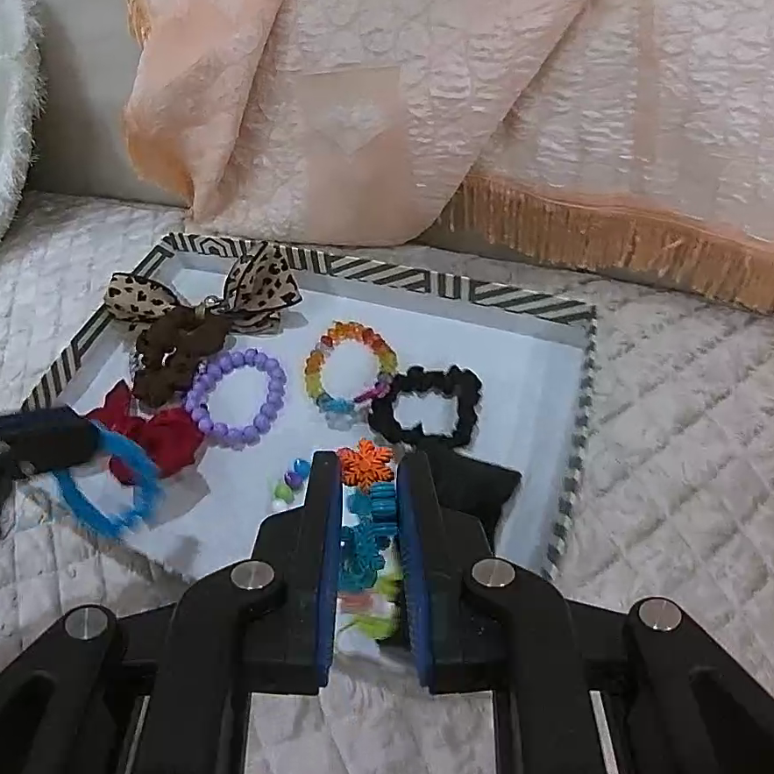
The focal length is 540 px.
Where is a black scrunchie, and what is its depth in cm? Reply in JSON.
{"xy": [457, 385], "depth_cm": 31.3}
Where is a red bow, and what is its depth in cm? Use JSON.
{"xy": [169, 436], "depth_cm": 30.0}
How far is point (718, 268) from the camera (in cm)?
31.4
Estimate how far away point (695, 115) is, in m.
0.260
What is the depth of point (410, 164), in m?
0.350
